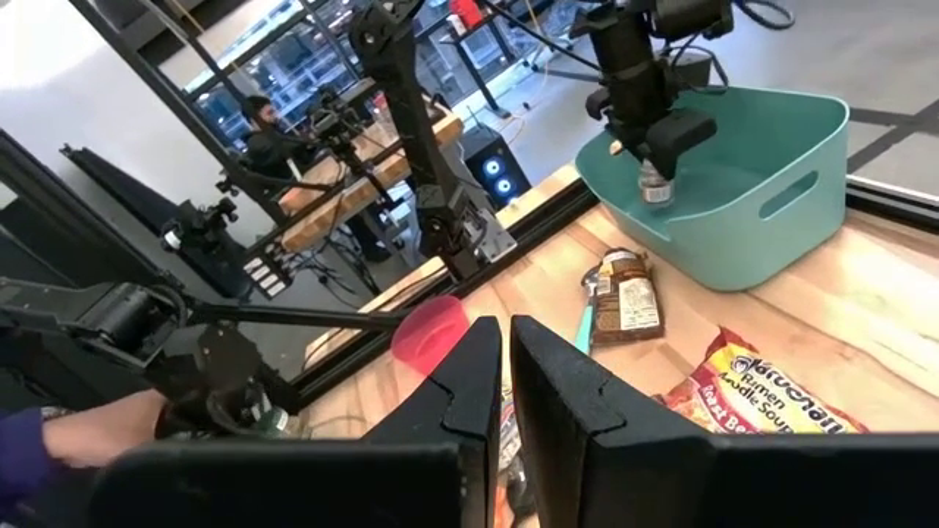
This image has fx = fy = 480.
**Of the two sideways gaps around the packet at (738, 396), is the gap to the left border the larger one?**
yes

**In pixel coordinates with the origin at the top-left and y increasing downward, which has the smaller y value: the brown sachet at (627, 310) or the packet at (738, 396)?**
the brown sachet

